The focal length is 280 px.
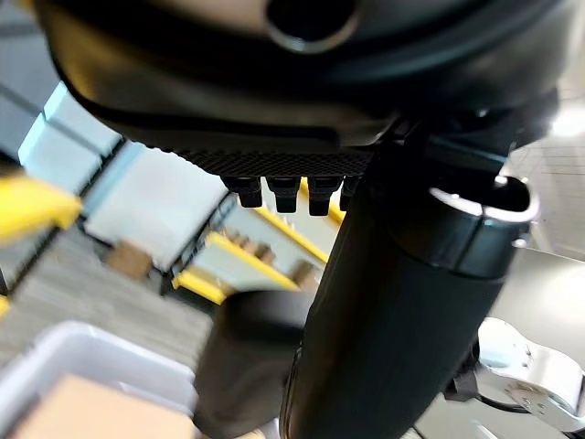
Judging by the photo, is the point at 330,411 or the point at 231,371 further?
the point at 231,371

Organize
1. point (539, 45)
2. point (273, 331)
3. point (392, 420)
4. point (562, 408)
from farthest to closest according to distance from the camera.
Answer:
1. point (562, 408)
2. point (273, 331)
3. point (392, 420)
4. point (539, 45)

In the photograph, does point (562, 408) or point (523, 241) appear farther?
point (562, 408)

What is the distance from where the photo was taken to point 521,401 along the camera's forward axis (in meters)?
0.281

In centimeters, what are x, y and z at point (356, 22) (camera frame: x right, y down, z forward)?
(0.8, -3.3, 4.4)

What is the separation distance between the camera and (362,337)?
64 millimetres

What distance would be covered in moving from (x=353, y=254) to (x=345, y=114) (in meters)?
0.030

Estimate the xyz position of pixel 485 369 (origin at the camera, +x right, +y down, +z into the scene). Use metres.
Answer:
(0.179, 0.139, 0.279)

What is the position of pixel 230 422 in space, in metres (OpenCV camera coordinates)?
(-0.068, 0.173, 0.253)

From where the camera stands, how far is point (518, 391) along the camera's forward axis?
10.88 inches

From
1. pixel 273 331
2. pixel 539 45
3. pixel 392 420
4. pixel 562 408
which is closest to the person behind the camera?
pixel 539 45

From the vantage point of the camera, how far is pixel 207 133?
63 mm

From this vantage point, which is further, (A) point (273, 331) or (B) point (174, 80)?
(A) point (273, 331)

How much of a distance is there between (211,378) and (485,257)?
233 mm

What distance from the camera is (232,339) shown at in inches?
7.58

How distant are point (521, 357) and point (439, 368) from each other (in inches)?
11.41

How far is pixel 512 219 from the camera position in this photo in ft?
0.167

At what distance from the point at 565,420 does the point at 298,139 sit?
14.94 inches

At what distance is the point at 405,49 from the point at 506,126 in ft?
0.081

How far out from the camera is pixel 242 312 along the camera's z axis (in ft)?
0.634

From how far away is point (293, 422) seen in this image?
0.098 m

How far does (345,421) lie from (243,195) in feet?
0.335

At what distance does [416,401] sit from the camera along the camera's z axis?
7.0 centimetres
